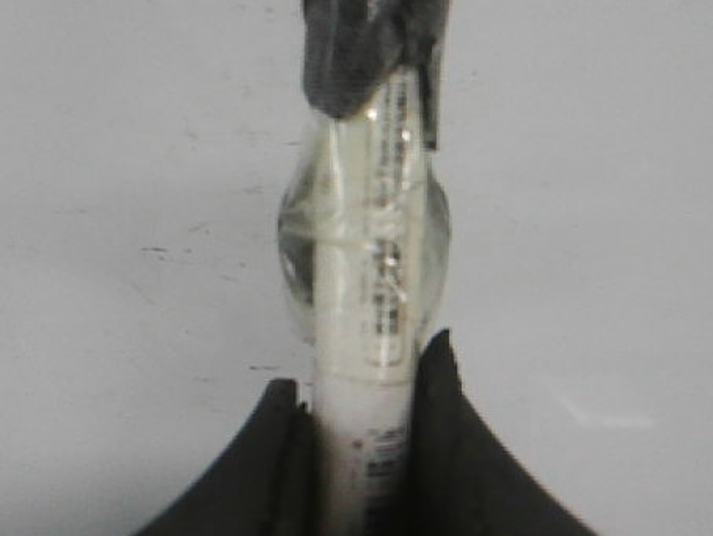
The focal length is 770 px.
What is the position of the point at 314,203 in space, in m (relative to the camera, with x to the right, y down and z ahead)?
(-0.006, -0.009, 0.108)

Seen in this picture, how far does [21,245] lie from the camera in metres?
0.239

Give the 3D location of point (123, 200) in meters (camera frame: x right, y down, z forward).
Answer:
(-0.070, -0.020, 0.233)

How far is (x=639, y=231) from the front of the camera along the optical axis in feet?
0.745

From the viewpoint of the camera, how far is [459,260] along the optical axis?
233 mm

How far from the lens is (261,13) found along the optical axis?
21.0 cm

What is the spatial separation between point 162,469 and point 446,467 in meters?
0.196

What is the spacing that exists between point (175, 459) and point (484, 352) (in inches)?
4.39

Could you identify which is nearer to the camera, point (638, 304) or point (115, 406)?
point (638, 304)

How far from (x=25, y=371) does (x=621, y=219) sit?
0.194 metres

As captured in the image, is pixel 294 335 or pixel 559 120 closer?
pixel 559 120

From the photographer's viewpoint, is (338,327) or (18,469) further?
(18,469)

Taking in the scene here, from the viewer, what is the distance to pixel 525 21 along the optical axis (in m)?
0.207

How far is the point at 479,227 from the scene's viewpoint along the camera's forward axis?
22.9 centimetres

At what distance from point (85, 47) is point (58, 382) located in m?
0.109

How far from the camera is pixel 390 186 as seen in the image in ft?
0.343

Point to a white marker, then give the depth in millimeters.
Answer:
[366, 286], 105 millimeters

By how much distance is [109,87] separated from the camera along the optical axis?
220 millimetres
